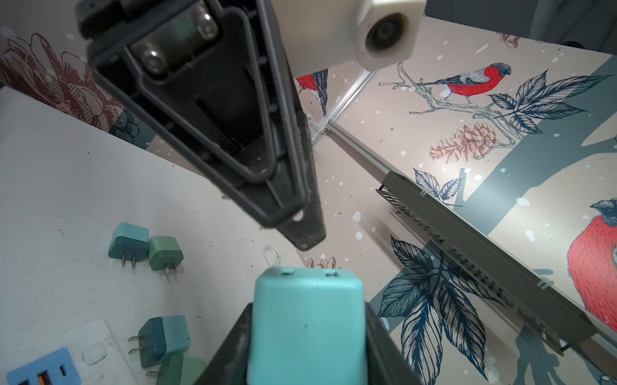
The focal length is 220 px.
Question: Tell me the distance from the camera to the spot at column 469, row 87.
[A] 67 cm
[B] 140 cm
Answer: A

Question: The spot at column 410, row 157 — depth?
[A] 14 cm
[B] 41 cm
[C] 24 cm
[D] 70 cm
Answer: D

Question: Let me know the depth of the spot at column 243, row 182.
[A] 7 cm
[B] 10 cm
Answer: A

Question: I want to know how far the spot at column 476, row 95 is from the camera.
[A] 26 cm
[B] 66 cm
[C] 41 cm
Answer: B

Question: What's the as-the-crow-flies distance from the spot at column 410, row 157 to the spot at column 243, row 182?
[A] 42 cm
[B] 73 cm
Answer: B

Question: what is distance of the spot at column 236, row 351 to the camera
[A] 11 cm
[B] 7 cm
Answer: B

